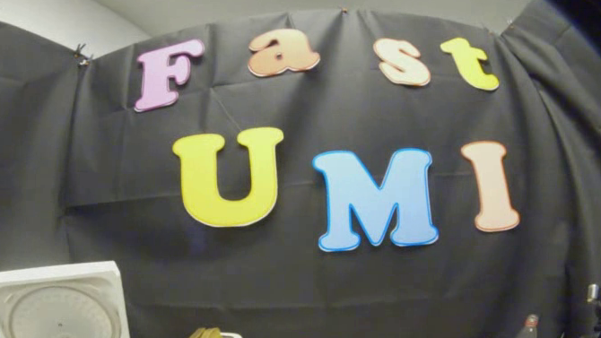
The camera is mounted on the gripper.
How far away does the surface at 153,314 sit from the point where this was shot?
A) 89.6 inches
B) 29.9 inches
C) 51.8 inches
B
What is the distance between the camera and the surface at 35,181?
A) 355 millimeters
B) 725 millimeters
B
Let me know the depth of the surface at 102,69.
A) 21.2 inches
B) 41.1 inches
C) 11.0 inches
B
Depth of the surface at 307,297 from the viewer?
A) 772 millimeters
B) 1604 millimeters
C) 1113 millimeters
A
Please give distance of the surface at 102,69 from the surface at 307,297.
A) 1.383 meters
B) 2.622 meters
A
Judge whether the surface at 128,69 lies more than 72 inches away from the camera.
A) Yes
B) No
B
